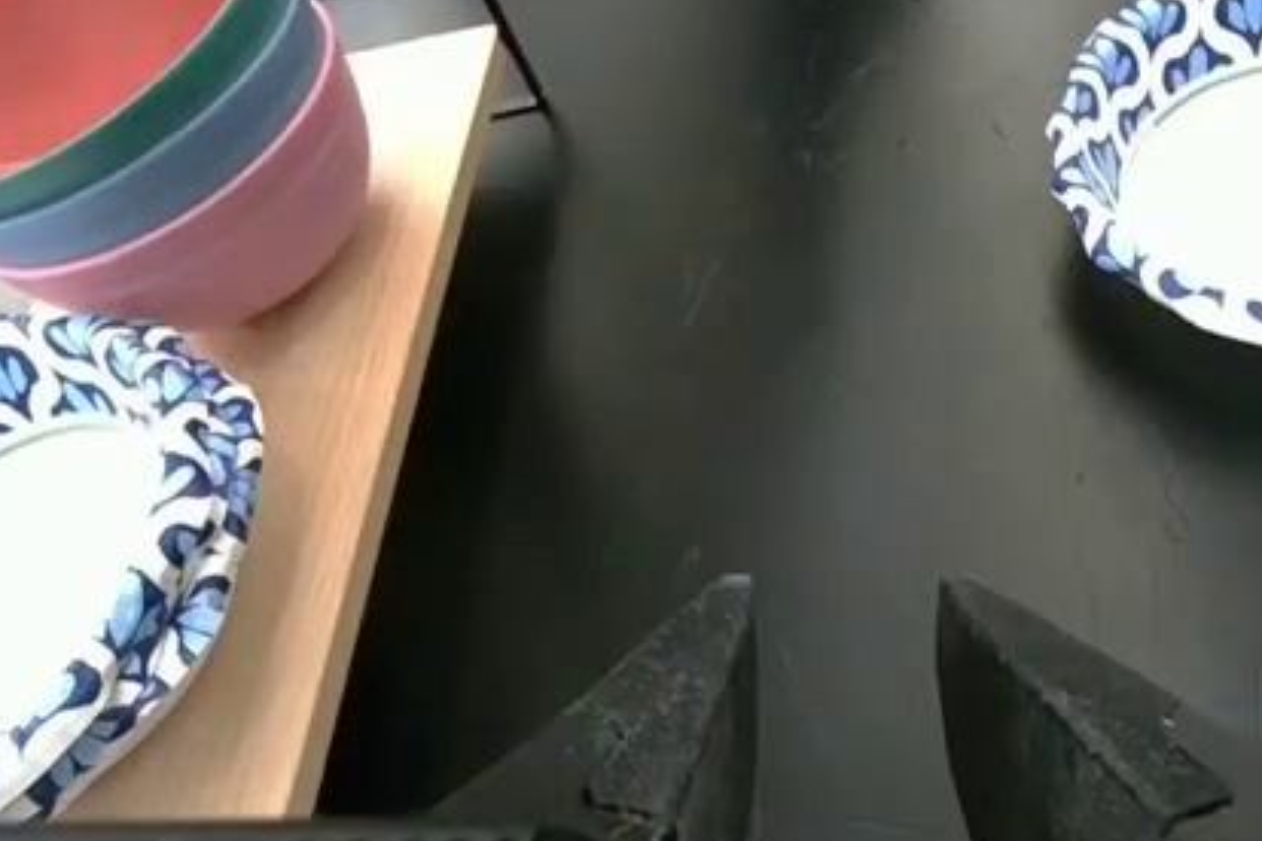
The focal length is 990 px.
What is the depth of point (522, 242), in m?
0.438
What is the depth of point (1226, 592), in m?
0.288
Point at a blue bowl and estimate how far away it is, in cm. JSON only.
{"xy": [144, 196], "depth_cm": 29.5}
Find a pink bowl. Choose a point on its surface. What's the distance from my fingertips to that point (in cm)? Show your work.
Where the fingertips would meet: at (849, 619), depth ≈ 11.0 cm
Pink bowl: at (224, 263), depth ≈ 32.8 cm
Forward = object depth - fingertip depth = 32.8 - 11.0 = 21.8 cm
Right of the fingertips ≈ -18.8 cm
Down from the fingertips ≈ -8.0 cm
Distance = √(forward² + right² + down²) = √(21.8² + (-18.8)² + (-8.0)²) = 29.9 cm
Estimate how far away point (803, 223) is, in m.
0.404
